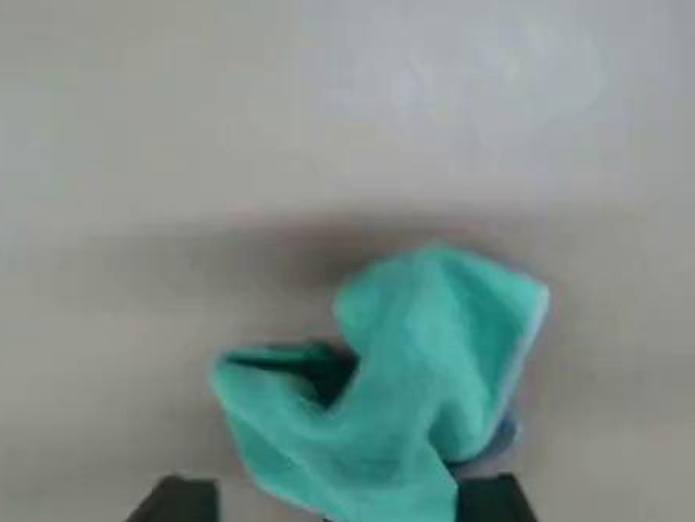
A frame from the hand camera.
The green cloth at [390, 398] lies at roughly 20.6 cm from the camera.
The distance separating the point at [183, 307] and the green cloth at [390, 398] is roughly 9.7 cm.
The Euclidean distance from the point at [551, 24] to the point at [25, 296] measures 23.3 cm.
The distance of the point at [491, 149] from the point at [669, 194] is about 7.0 cm.
